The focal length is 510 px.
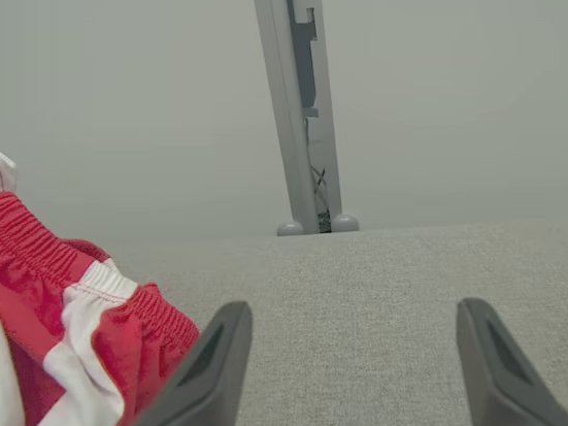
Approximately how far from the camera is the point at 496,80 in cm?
59.5

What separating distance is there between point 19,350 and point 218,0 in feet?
1.639

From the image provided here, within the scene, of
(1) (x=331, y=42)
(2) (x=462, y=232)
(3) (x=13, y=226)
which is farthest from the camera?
(1) (x=331, y=42)

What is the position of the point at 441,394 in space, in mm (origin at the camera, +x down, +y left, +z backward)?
(84, -73, -221)

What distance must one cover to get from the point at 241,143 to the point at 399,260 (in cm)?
36.8

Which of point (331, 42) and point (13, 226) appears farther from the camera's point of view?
point (331, 42)

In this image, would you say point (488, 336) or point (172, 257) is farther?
point (172, 257)

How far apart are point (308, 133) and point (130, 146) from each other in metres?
0.225

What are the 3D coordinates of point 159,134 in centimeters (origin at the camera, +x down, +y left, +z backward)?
(-9.5, 15.2, -67.1)

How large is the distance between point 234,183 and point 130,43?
0.647ft

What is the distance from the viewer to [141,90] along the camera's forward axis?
2.142 feet

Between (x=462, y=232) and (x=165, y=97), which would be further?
(x=165, y=97)

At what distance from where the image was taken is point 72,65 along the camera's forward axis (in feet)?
2.130

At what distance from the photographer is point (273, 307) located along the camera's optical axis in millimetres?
308

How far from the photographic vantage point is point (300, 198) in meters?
0.691

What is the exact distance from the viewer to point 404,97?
623 mm

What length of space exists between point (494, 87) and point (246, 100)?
29.7 cm

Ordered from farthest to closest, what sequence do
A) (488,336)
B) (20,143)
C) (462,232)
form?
(20,143)
(462,232)
(488,336)

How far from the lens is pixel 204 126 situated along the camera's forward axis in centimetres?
66.2

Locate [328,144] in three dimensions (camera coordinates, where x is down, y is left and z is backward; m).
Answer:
(-0.086, -0.058, -0.663)

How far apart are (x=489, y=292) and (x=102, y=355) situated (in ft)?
0.698

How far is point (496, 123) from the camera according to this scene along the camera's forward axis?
61.4 centimetres

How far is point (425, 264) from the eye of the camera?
333 mm
